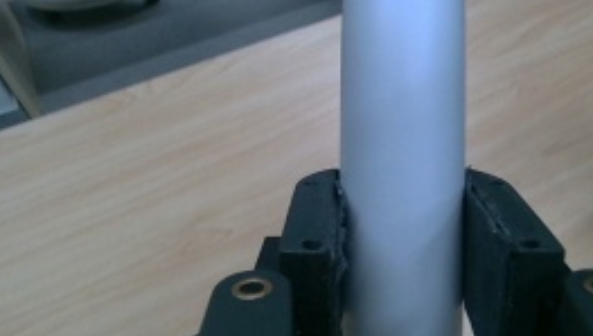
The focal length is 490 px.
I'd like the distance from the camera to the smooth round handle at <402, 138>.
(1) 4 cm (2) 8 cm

2

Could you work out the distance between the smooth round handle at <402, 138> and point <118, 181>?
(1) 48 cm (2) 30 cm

2

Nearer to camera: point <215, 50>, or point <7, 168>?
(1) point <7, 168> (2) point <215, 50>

1

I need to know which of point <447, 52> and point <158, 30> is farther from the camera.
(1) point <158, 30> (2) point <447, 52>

1

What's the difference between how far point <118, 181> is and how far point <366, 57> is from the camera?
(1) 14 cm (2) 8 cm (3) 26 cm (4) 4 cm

3

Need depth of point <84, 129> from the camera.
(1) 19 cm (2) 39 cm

2

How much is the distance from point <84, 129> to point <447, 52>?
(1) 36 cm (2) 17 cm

1

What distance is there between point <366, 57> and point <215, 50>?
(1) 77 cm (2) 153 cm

2

